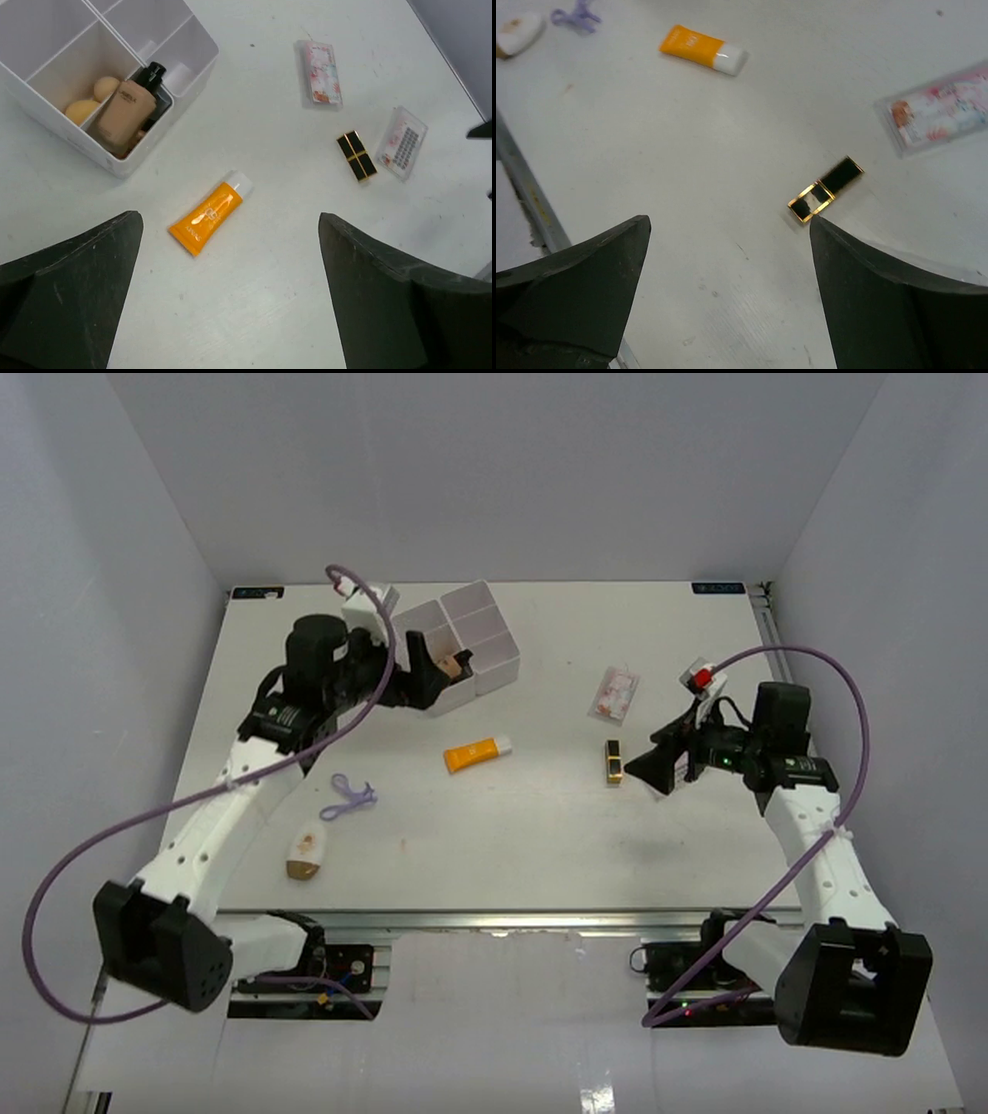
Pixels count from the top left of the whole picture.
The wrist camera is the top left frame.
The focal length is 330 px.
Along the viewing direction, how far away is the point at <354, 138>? around 0.486 meters
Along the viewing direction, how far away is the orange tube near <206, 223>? around 0.385 meters
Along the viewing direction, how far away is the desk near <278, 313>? around 0.403 meters
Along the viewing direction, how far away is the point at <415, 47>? around 0.623 meters
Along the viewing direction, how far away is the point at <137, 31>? around 0.390 meters
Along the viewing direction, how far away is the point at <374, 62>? around 0.576 meters
